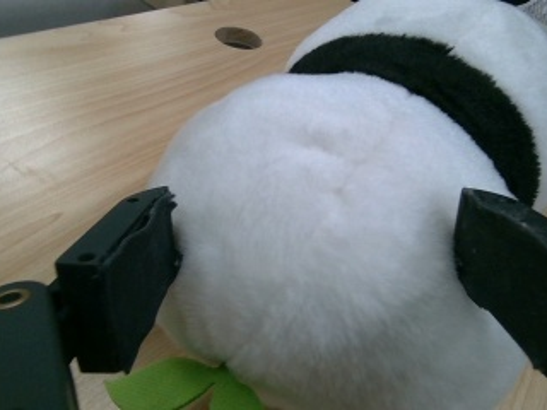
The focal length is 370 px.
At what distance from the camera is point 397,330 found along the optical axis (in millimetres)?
90

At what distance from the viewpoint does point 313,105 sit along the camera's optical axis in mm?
123

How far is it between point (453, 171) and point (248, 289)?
0.229ft

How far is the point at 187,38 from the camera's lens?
1.162 feet

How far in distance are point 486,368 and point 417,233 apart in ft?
0.132

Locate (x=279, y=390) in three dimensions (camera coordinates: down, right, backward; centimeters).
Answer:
(5.7, 0.2, -11.3)

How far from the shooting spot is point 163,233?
9.2 centimetres

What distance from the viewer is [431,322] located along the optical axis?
3.58 inches

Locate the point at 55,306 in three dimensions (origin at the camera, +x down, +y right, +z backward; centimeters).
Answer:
(1.8, -3.9, -6.6)

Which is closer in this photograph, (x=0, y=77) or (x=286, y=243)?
(x=286, y=243)

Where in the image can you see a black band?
[445, 94]

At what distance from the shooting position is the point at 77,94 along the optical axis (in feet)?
0.866

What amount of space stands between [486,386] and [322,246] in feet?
0.190

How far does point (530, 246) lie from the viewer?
0.226 feet

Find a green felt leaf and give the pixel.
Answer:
[178,385]

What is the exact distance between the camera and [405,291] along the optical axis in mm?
90

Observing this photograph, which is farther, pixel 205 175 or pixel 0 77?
pixel 0 77

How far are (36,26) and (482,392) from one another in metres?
1.865

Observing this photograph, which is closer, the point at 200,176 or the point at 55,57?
the point at 200,176
